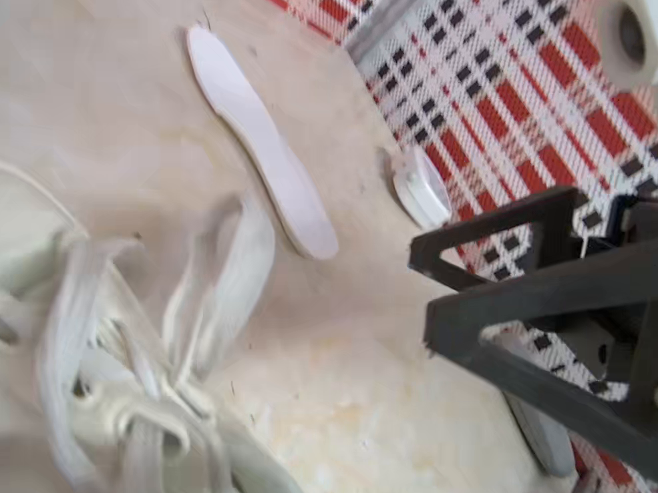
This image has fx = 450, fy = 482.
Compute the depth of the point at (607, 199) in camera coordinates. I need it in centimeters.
63.6 centimeters

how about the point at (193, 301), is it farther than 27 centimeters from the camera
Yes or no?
no

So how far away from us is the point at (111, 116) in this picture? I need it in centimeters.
30.1 centimeters

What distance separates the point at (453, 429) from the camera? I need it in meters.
0.414 meters

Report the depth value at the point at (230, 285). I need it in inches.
6.7 inches

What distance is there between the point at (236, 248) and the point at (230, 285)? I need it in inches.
0.5 inches

